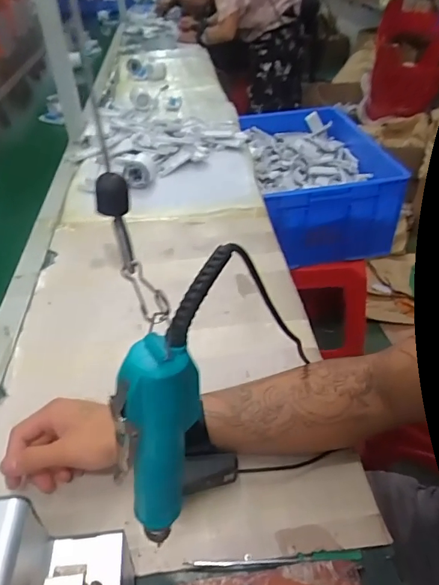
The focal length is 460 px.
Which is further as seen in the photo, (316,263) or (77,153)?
(316,263)

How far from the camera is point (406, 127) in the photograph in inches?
86.65

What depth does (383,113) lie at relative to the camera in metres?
2.283

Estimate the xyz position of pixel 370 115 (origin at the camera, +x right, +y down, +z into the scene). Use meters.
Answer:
(0.749, -0.877, 2.260)

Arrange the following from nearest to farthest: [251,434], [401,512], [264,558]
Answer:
1. [264,558]
2. [251,434]
3. [401,512]

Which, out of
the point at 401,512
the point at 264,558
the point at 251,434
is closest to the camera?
the point at 264,558

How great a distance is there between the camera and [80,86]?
1.829 meters

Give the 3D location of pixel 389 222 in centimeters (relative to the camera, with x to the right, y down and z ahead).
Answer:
(42.4, -17.5, 113.8)

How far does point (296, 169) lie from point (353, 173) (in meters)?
0.160

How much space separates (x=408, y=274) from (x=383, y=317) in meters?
0.270

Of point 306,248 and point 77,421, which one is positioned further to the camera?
point 306,248

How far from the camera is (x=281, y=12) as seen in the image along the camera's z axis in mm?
1929

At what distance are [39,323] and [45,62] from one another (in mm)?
1814

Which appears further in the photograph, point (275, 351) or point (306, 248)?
point (306, 248)

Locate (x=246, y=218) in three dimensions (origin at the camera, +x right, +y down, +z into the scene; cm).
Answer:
(5.0, -13.8, 84.9)

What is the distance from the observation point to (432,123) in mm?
2059

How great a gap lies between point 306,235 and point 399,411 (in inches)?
28.34

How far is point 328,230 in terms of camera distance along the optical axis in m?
1.112

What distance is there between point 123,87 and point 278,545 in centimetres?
143.0

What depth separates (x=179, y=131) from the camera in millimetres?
1071

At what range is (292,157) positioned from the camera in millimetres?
1327

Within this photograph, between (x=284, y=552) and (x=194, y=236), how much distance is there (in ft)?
1.711

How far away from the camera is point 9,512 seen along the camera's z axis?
293 millimetres
